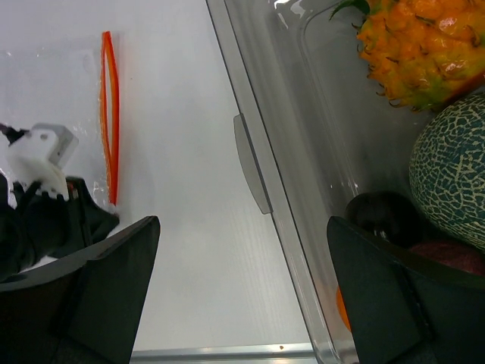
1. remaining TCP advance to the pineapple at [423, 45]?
Roughly 118 mm.
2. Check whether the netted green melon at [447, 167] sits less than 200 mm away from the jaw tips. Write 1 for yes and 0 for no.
1
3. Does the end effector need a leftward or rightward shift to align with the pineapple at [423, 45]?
Right for the pineapple at [423, 45].
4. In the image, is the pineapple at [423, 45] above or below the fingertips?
In the image, the pineapple at [423, 45] is above the fingertips.
